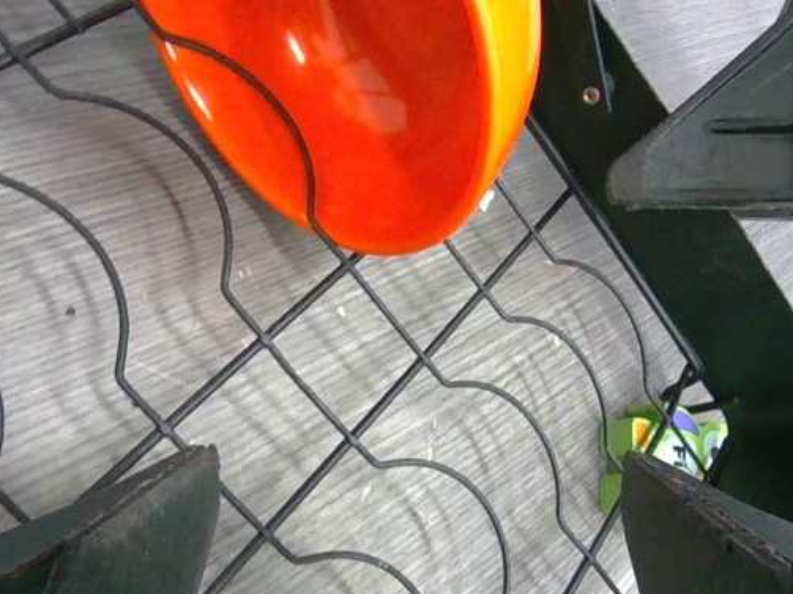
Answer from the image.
Is the glossy orange bowl at (399, 77) left or right of the gripper, and by how much in cm?
Answer: left by 0.7 centimeters
Estimate how much forward motion is left before the fingertips draw level with the glossy orange bowl at (399, 77). Answer in cm.
Answer: about 11.4 centimeters
The dish rack at (52, 311): how far in front of the fingers, along the direction the hand points in cm?
Answer: about 4.6 centimeters
How big is the sideways gap from the hand to the dish rack at (52, 311), and which way in cm?
Answer: left by 9.7 centimeters
